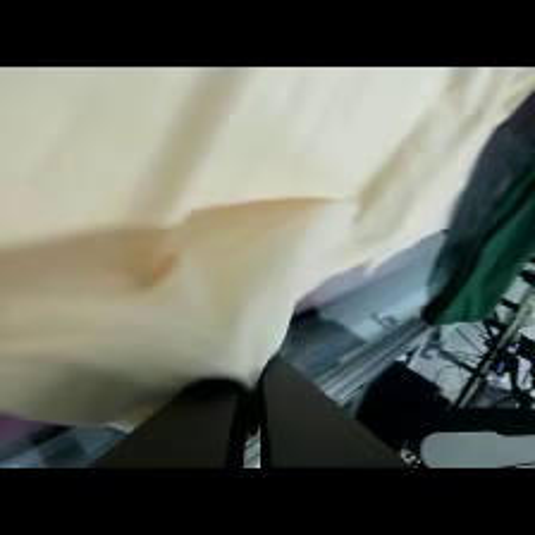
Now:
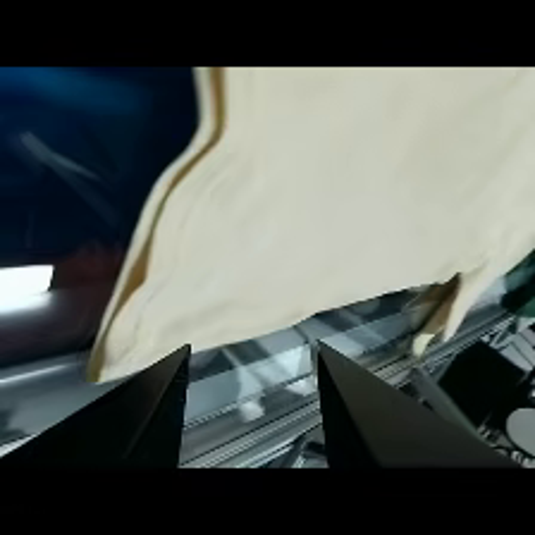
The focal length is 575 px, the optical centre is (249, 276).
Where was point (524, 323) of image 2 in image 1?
[446, 330]
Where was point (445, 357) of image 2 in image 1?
[357, 388]
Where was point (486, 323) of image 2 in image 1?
[399, 344]
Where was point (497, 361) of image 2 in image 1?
[417, 382]
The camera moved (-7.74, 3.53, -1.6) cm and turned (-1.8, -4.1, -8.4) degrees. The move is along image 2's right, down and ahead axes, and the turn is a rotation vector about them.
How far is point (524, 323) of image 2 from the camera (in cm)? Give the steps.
Match in image 1: (446, 330)
Lens distortion: small
With the camera's turn undone = (446, 330) rotated by (1.8, 4.1, 8.4) degrees = (483, 345)
Disparity in x = 483 − 524 = -41 px
Pixels from centre = 483 − 249 = 234 px
Depth = (focal length × move right − pixels from centre × move ahead) ÷ disparity = (575 × (-7.74) − 234 × (-1.6)) ÷ (-41) = (-4450.5 − (-374.4)) ÷ (-41) = -4076.1 ÷ (-41) = 99.4 cm
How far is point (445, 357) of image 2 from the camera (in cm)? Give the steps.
Match in image 1: (357, 388)
Lens distortion: small
With the camera's turn undone = (357, 388) rotated by (1.8, 4.1, 8.4) degrees = (383, 389)
Disparity in x = 383 − 445 = -62 px
Pixels from centre = 383 − 249 = 134 px
Depth = (focal length × move right − pixels from centre × move ahead) ÷ disparity = (575 × (-7.74) − 134 × (-1.6)) ÷ (-62) = (-4450.5 − (-214.4)) ÷ (-62) = -4236.1 ÷ (-62) = 68.3 cm
